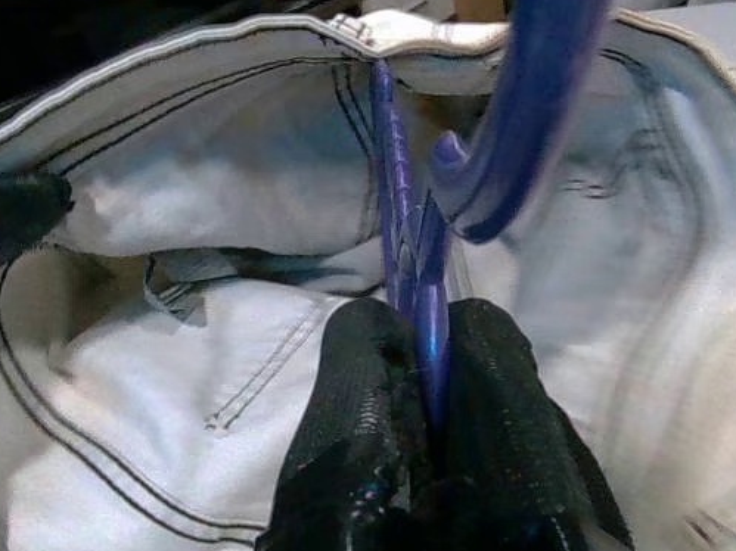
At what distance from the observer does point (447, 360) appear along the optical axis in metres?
0.078

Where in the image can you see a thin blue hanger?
(534, 69)

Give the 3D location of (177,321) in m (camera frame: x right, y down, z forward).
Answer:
(-0.072, 0.018, 0.230)

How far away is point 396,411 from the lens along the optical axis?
6.8 centimetres

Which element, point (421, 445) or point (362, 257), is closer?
point (421, 445)

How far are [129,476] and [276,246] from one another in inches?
3.86

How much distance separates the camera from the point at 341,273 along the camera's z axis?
0.822 ft

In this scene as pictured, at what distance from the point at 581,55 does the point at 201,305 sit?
0.655 feet

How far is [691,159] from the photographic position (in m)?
0.173

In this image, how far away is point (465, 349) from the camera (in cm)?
7.8

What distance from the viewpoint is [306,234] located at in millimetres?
243

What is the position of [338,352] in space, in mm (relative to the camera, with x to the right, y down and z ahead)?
(-4, 10, 79)

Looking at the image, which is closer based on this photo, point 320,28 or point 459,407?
point 459,407

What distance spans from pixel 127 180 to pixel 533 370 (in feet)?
0.564

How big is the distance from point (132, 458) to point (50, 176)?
0.093m

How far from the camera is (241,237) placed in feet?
0.762

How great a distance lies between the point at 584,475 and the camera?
0.209 feet

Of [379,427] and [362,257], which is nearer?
[379,427]
